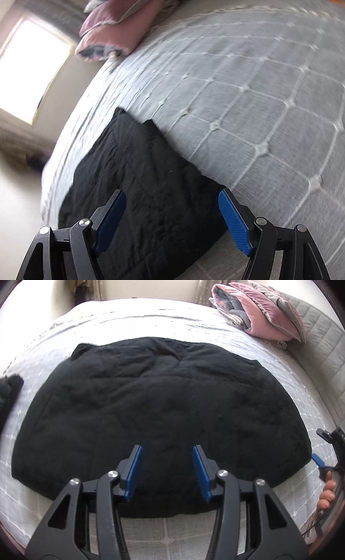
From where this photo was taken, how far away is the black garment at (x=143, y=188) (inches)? 6.6 in.
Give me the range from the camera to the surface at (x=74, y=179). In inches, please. 13.3 in.
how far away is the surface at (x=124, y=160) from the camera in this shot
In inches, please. 8.8 in.
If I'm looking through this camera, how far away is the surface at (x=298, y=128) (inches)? 4.8 in.
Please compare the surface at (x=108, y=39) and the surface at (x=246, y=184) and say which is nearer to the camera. The surface at (x=246, y=184).
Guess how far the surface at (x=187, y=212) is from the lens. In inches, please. 4.9 in.
